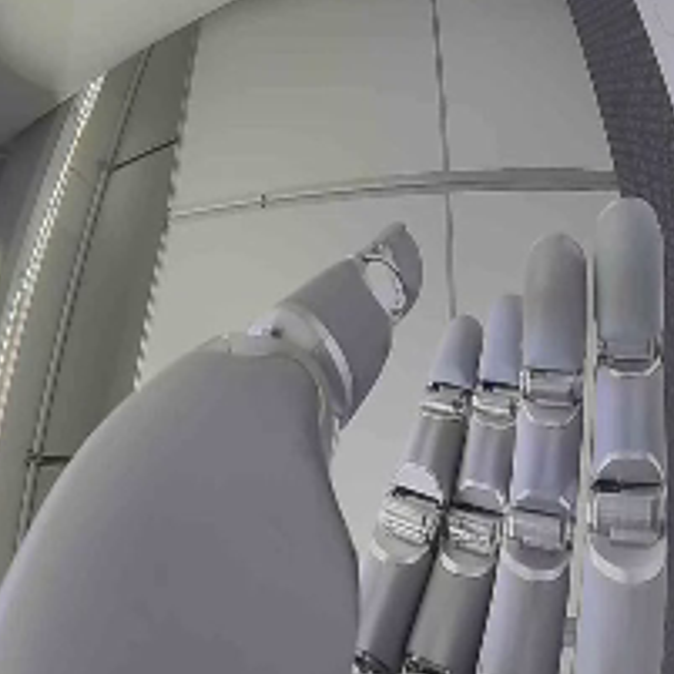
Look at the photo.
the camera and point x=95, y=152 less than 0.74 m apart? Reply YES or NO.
NO
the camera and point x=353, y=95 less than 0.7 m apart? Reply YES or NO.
NO
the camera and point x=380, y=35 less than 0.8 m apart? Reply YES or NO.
NO
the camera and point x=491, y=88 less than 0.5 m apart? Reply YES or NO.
NO
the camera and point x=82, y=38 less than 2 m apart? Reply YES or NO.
YES
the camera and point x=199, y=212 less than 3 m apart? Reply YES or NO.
YES
